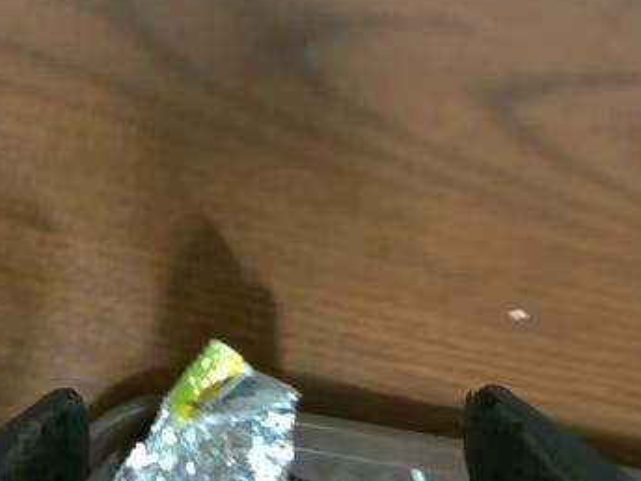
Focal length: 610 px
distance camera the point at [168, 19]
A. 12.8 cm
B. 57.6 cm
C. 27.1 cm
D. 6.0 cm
C
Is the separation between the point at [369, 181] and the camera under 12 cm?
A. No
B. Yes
A
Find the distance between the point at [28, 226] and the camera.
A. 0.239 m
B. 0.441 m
A
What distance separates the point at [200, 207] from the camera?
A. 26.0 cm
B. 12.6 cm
A
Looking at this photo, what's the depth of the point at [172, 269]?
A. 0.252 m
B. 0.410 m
A
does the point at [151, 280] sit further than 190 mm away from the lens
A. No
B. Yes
B
